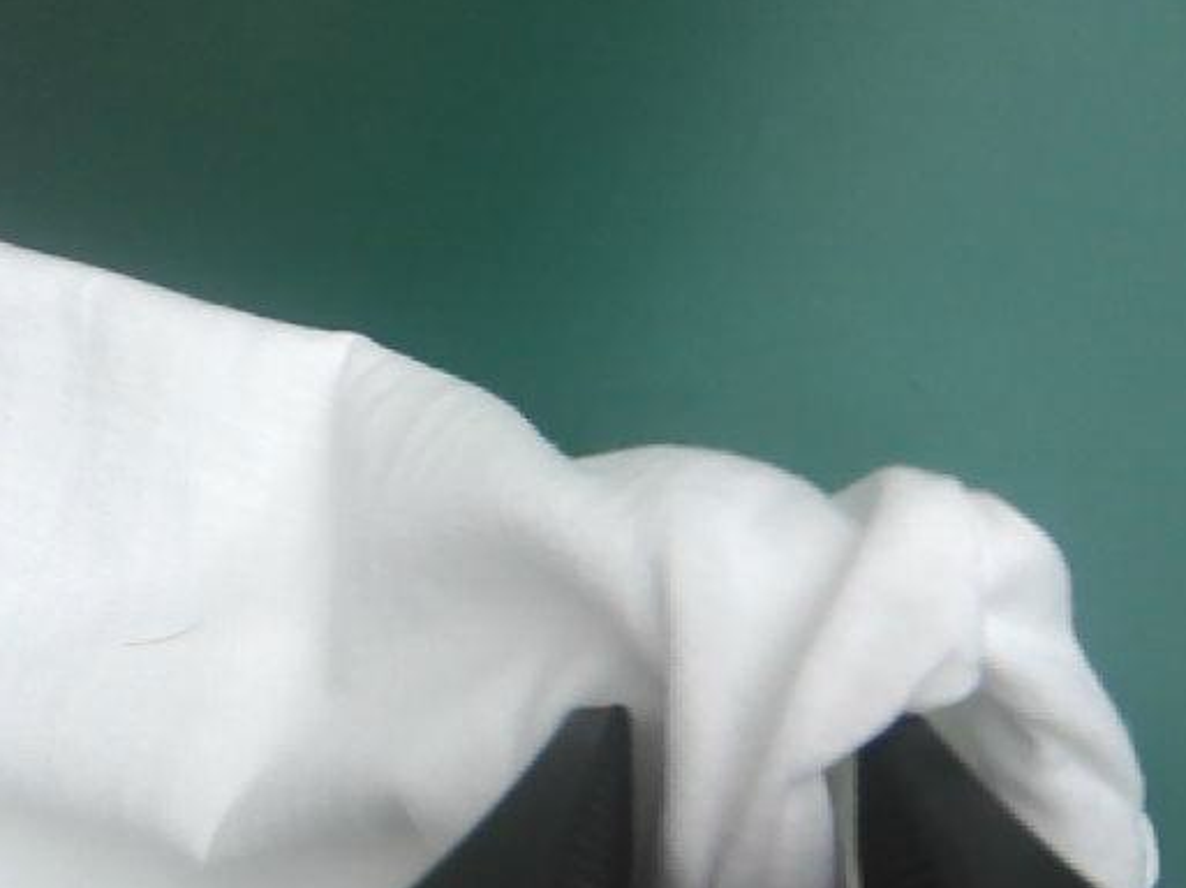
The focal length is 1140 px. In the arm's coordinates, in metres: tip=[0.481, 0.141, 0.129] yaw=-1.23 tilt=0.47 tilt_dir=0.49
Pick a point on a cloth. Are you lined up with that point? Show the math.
Cloth: at (301, 588)
Where the gripper would land: (732, 788)
Error right in the picture ≈ -0.059 m
Error up in the picture ≈ 0.021 m
Picture right, in the arm's axes = (cos(yaw), sin(yaw)) = (cos(-1.23), sin(-1.23)) = (0.334, -0.942)
Picture up, in the arm's axes = (-sin(yaw), cos(yaw)) = (0.942, 0.334)
Move = error right · picture right + error up · picture up = -0.059 · (0.334, -0.942) + 0.021 · (0.942, 0.334) = (0.000, 0.063) m
New position = tip + move = (0.481, 0.141) + (0.000, 0.063) = (0.481, 0.204) m
Length of the move = √(0.000² + 0.063²) = 0.063 m
Lined up (within 0.02 m)? 0.063 ≥ 0.02, so no
